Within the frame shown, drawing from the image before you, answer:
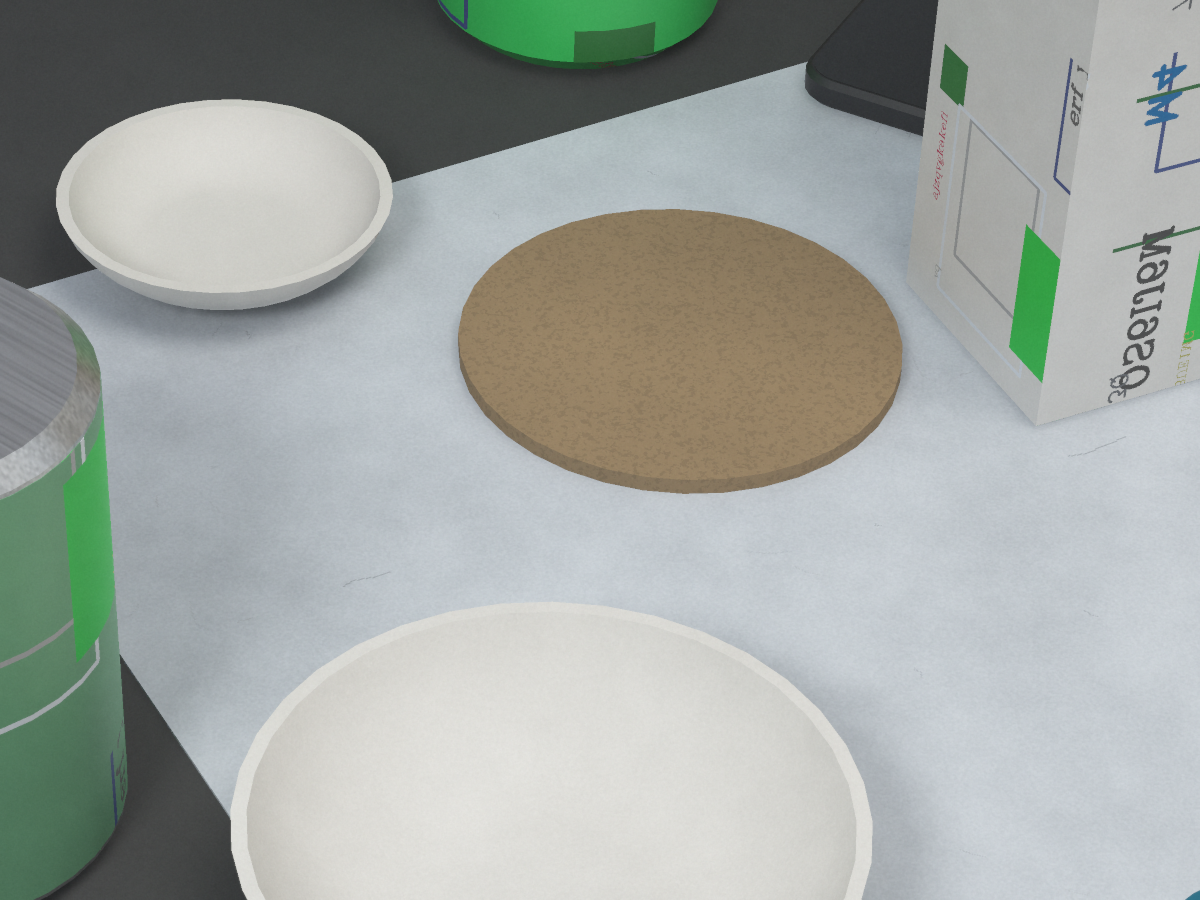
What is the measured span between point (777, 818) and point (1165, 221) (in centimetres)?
18.2

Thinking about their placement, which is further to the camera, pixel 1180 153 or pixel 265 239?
pixel 265 239

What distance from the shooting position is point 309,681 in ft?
2.250

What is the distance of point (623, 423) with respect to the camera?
79.5cm

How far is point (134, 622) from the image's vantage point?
2.440ft

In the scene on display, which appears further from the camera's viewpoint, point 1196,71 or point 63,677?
point 1196,71

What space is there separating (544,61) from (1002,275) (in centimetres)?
16.4

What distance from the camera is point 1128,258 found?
785 millimetres

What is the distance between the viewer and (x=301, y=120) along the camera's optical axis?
2.826ft

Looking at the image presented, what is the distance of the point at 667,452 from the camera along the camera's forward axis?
2.585 ft

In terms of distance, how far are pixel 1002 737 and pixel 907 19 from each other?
26.3 centimetres

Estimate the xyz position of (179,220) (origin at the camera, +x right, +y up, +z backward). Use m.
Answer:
(-0.102, 0.055, -0.850)

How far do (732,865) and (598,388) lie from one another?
0.509 ft

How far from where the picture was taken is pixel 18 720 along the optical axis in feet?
2.117

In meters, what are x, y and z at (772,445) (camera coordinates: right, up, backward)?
(0.039, 0.001, -0.791)

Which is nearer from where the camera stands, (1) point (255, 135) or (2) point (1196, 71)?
(2) point (1196, 71)

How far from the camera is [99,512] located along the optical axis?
644 millimetres
